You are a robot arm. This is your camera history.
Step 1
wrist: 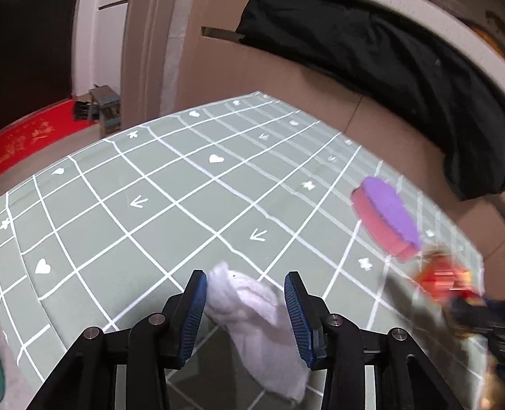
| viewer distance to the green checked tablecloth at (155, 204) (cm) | 17.5 |
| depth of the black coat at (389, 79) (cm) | 28.3 |
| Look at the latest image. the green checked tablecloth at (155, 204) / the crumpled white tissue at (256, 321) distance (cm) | 12.1 |
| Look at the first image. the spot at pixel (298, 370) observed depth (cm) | 10.7 |
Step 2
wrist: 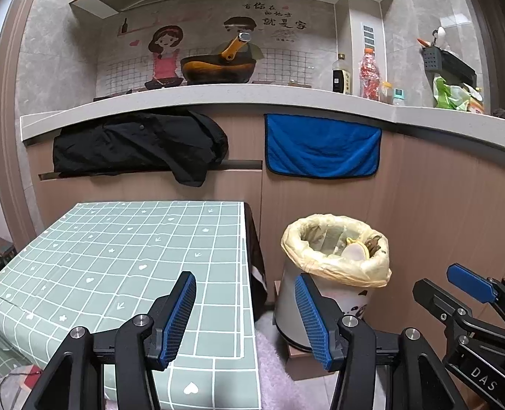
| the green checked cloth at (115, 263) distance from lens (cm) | 36.0 |
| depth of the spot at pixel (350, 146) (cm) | 60.0 |
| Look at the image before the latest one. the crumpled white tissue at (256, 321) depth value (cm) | 12.1 |
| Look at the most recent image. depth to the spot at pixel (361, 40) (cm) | 77.5 |
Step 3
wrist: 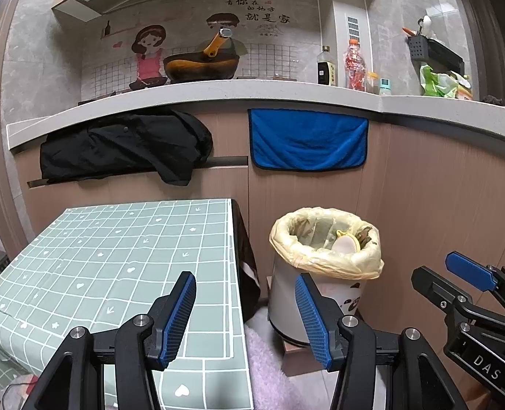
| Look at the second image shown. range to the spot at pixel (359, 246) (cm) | 48.1 |
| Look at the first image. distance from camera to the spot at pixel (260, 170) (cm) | 24.3 |
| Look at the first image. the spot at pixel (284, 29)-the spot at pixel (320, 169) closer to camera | spot at pixel (320, 169) |
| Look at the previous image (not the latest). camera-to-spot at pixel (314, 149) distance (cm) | 60.1 |
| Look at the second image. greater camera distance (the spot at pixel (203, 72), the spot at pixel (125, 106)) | spot at pixel (203, 72) |
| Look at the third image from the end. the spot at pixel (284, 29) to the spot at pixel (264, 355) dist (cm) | 50.1 |
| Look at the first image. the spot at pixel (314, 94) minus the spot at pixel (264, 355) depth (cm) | 29.1 |
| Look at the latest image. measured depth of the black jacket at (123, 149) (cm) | 54.7 |
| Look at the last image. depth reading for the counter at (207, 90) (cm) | 51.5 |
